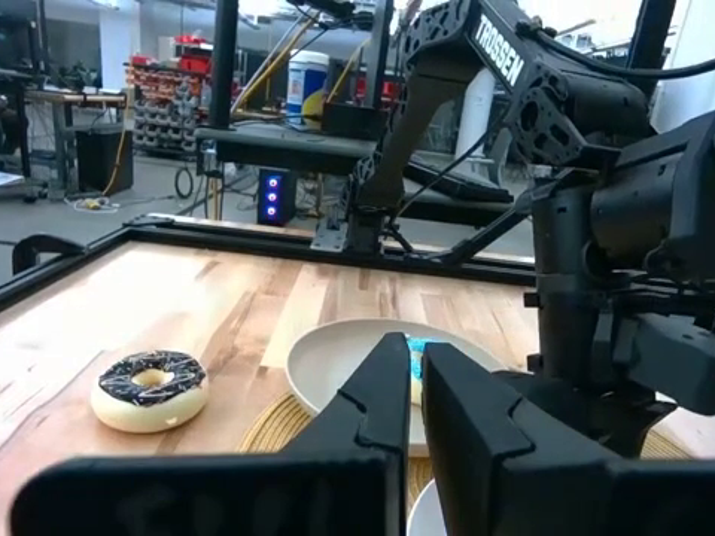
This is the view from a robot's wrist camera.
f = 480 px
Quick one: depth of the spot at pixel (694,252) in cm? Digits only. 19.8
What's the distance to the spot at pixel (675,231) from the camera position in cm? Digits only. 20.0
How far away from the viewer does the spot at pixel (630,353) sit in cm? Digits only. 25.1
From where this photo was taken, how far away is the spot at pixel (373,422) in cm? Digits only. 6.5
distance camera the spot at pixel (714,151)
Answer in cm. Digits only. 20.1
